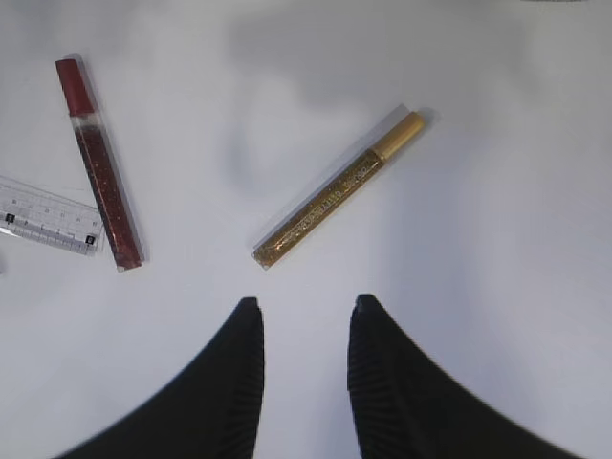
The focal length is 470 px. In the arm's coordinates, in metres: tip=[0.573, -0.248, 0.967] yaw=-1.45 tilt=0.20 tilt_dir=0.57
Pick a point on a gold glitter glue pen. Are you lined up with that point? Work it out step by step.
Gold glitter glue pen: at (360, 171)
Where the gripper would land: (322, 182)
Gap right in the image ≈ 0.022 m
Gap up in the image ≈ 0.008 m
Image right, in the arm's axes = (cos(yaw), sin(yaw)) = (cos(-1.45), sin(-1.45)) = (0.121, -0.993)
Image up, in the arm's axes = (-sin(yaw), cos(yaw)) = (0.993, 0.121)
Move = gap right × image right + gap up × image up = 0.022 × (0.121, -0.993) + 0.008 × (0.993, 0.121) = (0.011, -0.021) m
Target = tip + move = (0.573, -0.248) + (0.011, -0.021) = (0.584, -0.269) m
Length of the move = √(0.011² + (-0.021)²) = 0.024 m
Lined up (within 0.02 m)? 0.024 ≥ 0.02, so no
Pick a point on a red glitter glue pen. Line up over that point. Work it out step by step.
Red glitter glue pen: at (88, 126)
Where the gripper would land: (322, 182)
Gap right in the image ≈ -0.142 m
Gap up in the image ≈ 0.033 m
Image right, in the arm's axes = (cos(yaw), sin(yaw)) = (cos(-1.45), sin(-1.45)) = (0.121, -0.993)
Image up, in the arm's axes = (-sin(yaw), cos(yaw)) = (0.993, 0.121)
Move = gap right × image right + gap up × image up = -0.142 × (0.121, -0.993) + 0.033 × (0.993, 0.121) = (0.016, 0.145) m
Target = tip + move = (0.573, -0.248) + (0.016, 0.145) = (0.589, -0.103) m
Length of the move = √(0.016² + 0.145²) = 0.146 m
Lined up to begin with (within 0.02 m)? 0.146 ≥ 0.02, so no
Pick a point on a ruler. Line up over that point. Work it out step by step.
Ruler: at (43, 217)
Where the gripper would land: (322, 182)
Gap right in the image ≈ -0.177 m
Gap up in the image ≈ -0.024 m
Image right, in the arm's axes = (cos(yaw), sin(yaw)) = (cos(-1.45), sin(-1.45)) = (0.121, -0.993)
Image up, in the arm's axes = (-sin(yaw), cos(yaw)) = (0.993, 0.121)
Move = gap right × image right + gap up × image up = -0.177 × (0.121, -0.993) + (-0.024) × (0.993, 0.121) = (-0.045, 0.173) m
Target = tip + move = (0.573, -0.248) + (-0.045, 0.173) = (0.528, -0.075) m
Length of the move = √((-0.045)² + 0.173²) = 0.179 m
Lined up to begin with (within 0.02 m)? 0.179 ≥ 0.02, so no
